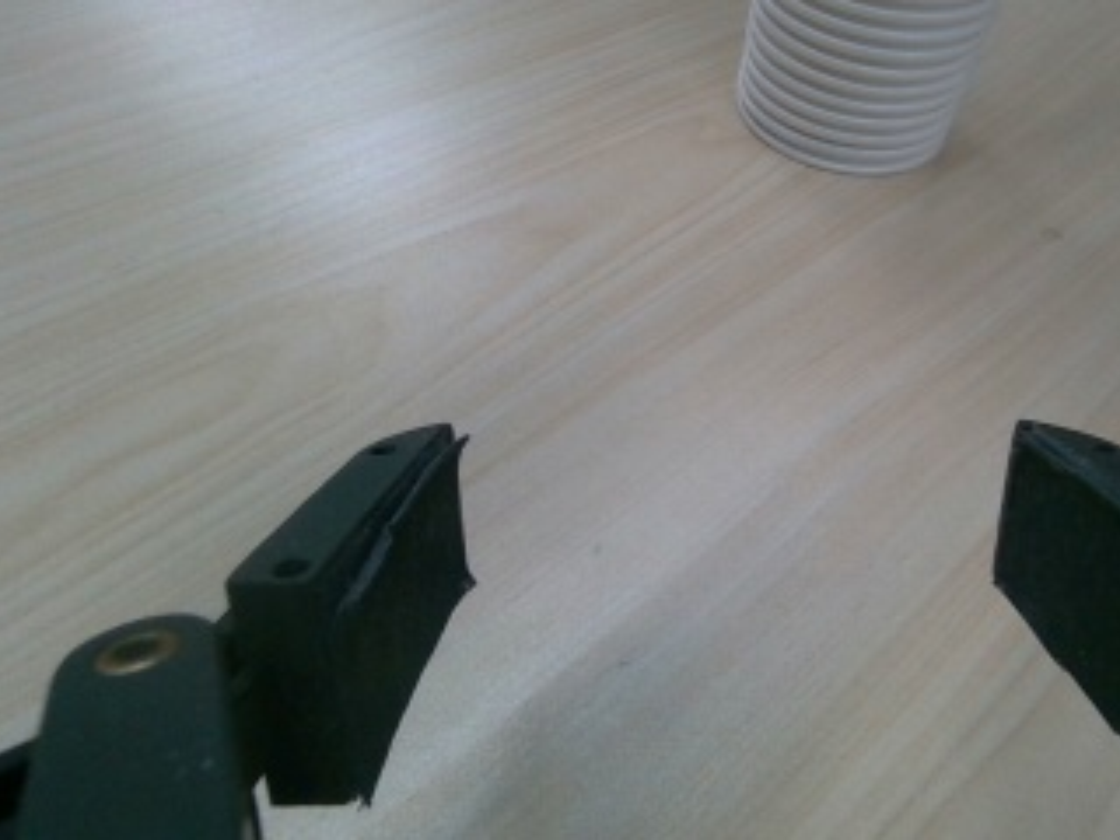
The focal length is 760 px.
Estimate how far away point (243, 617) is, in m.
0.065
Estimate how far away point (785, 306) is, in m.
0.206
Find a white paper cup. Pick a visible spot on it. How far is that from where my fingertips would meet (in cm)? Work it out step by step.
Where the fingertips would meet: pixel (723, 470), depth ~ 11.4 cm
White paper cup: pixel (855, 64), depth ~ 21.5 cm
Forward = object depth - fingertip depth = 21.5 - 11.4 = 10.1 cm
Right of the fingertips ~ 4.6 cm
Down from the fingertips ~ -10.9 cm
Total distance = sqrt(forward**2 + right**2 + down**2) = sqrt(10.1**2 + 4.6**2 + (-10.9)**2) = 15.6 cm
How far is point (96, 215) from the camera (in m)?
0.205
